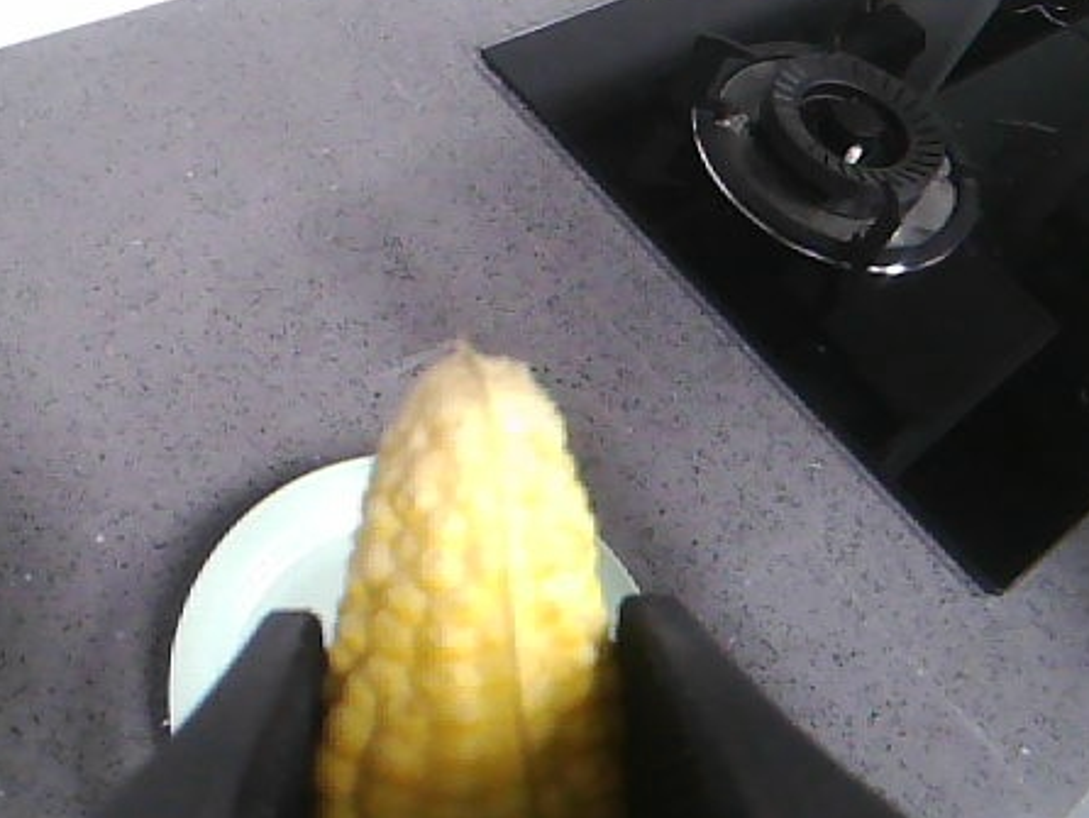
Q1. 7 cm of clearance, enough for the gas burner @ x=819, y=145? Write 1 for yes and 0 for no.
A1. 0

